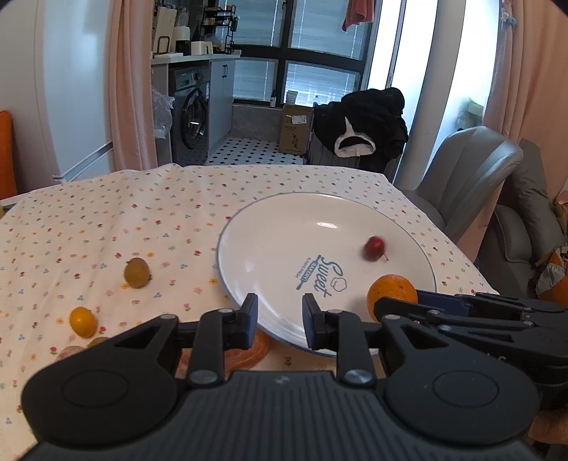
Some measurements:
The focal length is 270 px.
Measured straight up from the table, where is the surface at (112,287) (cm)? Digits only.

0

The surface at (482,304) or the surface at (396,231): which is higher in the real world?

surface at (482,304)

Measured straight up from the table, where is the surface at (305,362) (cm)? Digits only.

0

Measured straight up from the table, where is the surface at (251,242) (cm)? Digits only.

2

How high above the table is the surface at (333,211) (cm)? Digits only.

3

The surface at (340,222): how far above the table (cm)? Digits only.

2

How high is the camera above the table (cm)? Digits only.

19

